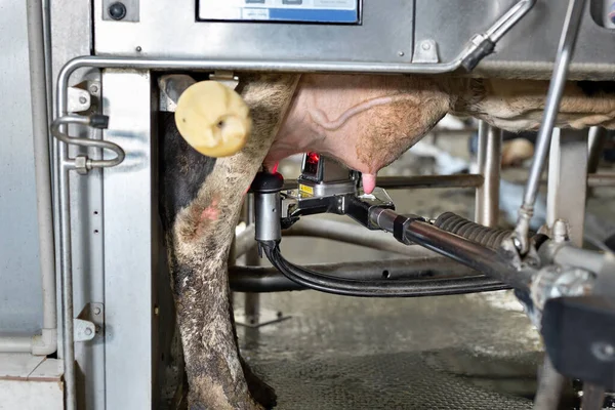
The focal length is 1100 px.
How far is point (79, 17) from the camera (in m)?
1.878
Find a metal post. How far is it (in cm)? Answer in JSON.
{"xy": [568, 181], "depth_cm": 282.7}
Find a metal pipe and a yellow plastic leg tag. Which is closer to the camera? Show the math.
Metal pipe: pixel (347, 271), depth ≈ 266.4 cm
Yellow plastic leg tag: pixel (213, 119), depth ≈ 174.0 cm
Depths: 174.0 < 266.4
Closer: yellow plastic leg tag
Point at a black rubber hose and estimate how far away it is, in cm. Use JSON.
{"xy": [377, 285], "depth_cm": 227.1}
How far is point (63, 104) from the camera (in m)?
1.851
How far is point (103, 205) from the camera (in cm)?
194.7
